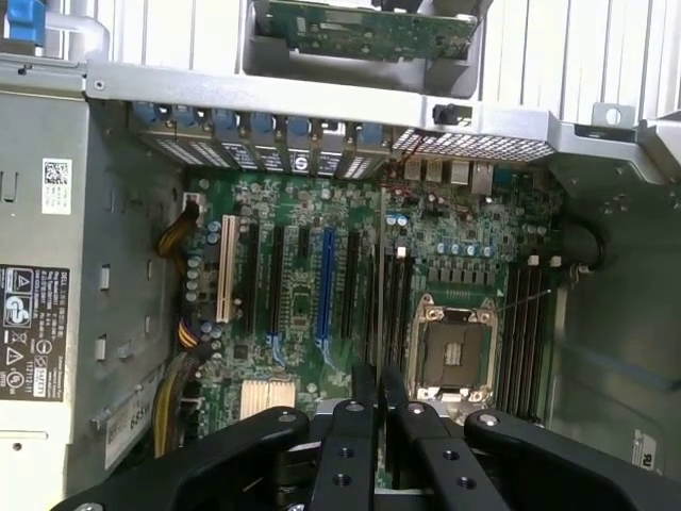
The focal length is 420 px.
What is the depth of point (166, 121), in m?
0.234
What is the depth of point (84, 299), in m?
0.207
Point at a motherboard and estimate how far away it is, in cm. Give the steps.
Location: (315, 277)
Edges: (182, 303), (507, 287)
Apparent size = sqrt((507 - 182)^2 + (303 - 287)^2) = 325 px
Physical size: about 28.0 cm
Depth = focal length * physical size / apparent size = 420 * 28.0 / 325 = 36.2 cm
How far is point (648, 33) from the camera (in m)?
0.397
